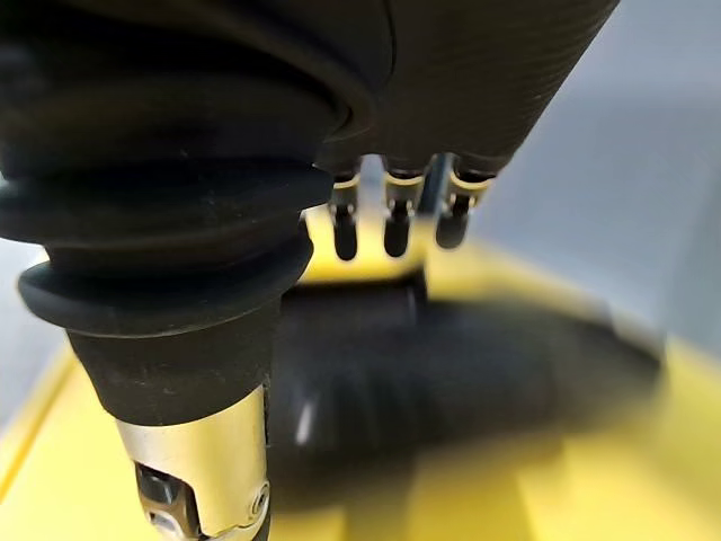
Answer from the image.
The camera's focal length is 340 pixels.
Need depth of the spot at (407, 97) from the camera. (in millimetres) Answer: 73 mm.
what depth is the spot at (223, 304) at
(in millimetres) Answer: 53 mm.
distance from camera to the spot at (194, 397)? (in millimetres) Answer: 63 mm.
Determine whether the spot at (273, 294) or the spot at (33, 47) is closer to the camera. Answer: The spot at (33, 47).
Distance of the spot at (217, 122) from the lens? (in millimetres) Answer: 45 mm.
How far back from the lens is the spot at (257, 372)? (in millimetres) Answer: 72 mm.
